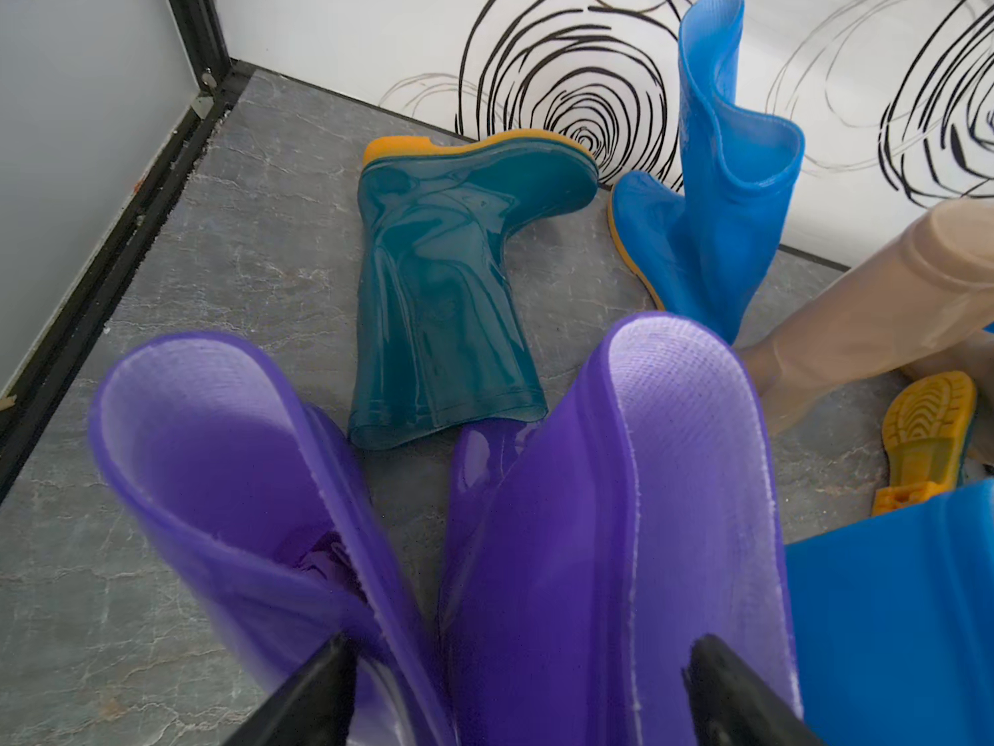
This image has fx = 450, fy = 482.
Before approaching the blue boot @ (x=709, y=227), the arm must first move 13 centimetres to the right and 5 centimetres up.
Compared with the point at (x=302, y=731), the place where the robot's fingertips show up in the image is higher.
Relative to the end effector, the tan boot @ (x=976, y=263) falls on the right.
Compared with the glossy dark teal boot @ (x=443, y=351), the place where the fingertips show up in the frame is lower.
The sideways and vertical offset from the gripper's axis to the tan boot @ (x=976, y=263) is 22 centimetres to the right and 4 centimetres up.
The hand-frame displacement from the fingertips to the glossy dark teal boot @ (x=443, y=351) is 7 centimetres to the left, 4 centimetres down and 27 centimetres forward.
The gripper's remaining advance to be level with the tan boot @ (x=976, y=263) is 16 centimetres.
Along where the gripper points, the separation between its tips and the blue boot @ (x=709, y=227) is 26 centimetres.
